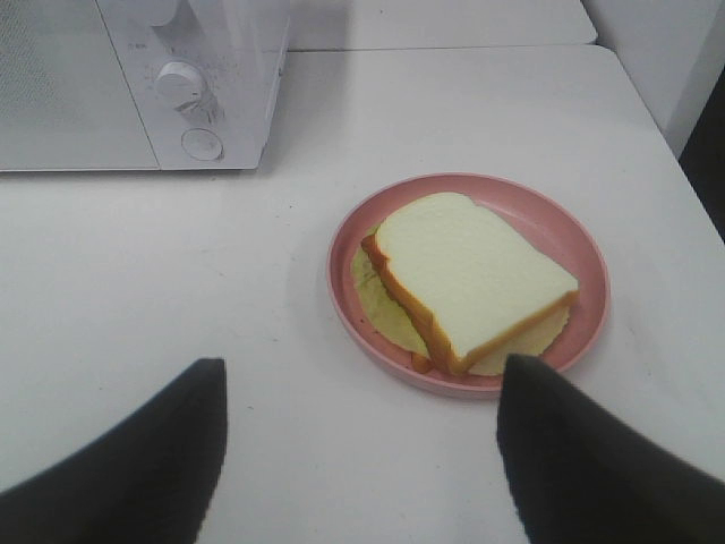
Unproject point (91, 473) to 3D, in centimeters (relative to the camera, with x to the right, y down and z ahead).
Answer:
(-3.5, 2.9, 7.4)

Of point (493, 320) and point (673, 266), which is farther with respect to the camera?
point (673, 266)

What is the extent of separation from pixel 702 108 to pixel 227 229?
1.534 feet

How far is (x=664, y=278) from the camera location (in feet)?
1.496

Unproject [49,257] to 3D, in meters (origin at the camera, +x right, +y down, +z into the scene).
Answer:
(-0.268, 0.007, 0.489)

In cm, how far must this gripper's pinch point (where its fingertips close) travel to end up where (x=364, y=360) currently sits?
29.4

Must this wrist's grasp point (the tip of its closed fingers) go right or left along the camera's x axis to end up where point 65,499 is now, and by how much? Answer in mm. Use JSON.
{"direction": "left", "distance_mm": 36}

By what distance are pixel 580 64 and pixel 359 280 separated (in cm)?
43.0

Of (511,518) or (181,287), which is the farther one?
(181,287)

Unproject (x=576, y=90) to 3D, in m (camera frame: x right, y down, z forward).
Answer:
(0.240, -0.180, 0.640)

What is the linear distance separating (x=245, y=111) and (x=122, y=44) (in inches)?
4.07

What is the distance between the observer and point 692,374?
0.398 metres

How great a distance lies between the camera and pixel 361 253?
0.446m

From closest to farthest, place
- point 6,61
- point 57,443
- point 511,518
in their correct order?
1. point 511,518
2. point 57,443
3. point 6,61

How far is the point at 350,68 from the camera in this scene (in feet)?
2.230

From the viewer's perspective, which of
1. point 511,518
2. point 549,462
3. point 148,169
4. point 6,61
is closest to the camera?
point 549,462

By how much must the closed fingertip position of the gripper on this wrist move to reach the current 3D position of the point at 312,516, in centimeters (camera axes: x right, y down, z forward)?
(-3.0, 12.8, 22.0)

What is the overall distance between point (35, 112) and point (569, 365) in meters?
0.476

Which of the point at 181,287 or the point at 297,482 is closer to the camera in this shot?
the point at 297,482

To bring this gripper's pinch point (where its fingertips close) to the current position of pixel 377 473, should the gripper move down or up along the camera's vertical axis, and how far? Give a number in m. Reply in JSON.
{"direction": "down", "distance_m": 0.109}

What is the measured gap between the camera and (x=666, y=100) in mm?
575

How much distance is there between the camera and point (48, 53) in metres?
0.451

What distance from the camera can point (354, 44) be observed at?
717 mm

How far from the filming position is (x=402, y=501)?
0.345 metres

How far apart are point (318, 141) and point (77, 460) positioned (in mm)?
528

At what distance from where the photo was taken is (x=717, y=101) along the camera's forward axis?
544 mm

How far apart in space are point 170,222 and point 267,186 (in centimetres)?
9.5
